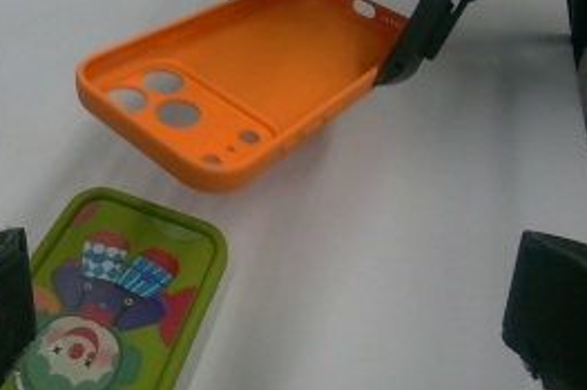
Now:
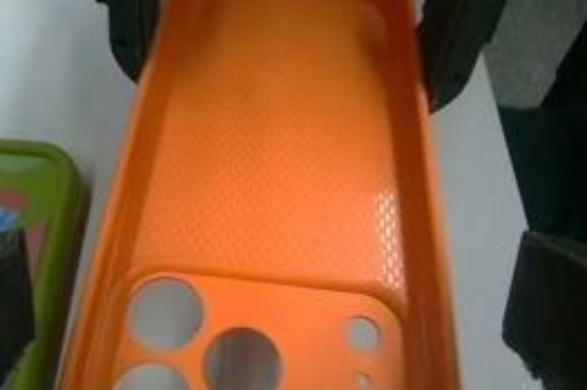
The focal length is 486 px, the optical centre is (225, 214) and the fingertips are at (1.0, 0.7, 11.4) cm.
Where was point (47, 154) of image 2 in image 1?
[207, 233]
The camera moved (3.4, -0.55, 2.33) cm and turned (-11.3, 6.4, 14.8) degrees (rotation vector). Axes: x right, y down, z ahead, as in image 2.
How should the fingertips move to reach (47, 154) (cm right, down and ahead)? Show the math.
In image 1: (207, 233)
Lens distortion: small
Without the rotation = (207, 233) rotated by (11.3, -6.4, -14.8) degrees = (145, 148)
Parallax in x = 145 − 47 = 98 px
Pixels from centre = 145 − 225 = -80 px
Depth = (focal length × move right − pixels from centre × move ahead) / parallax = (486 × 3.4 − (-80) × 2.33) / 98 = (1652.4 − (-186.4)) / 98 = 1838.8 / 98 = 18.8 cm
Right of the camera = (x − centre x) × depth / focal length = (47 − 225) × 18.8 / 486 = -6.9 cm
Down from the camera = (y − centre y) × depth / focal length = (154 − 214) × 18.8 / 486 = -2.3 cm
Offset = (right, down, depth) − fingertips = (-6.9, -2.3, 18.8) − (1.0, 0.7, 11.4) = (-7.9, -3.0, 7.4) cm
Between the fingers? no
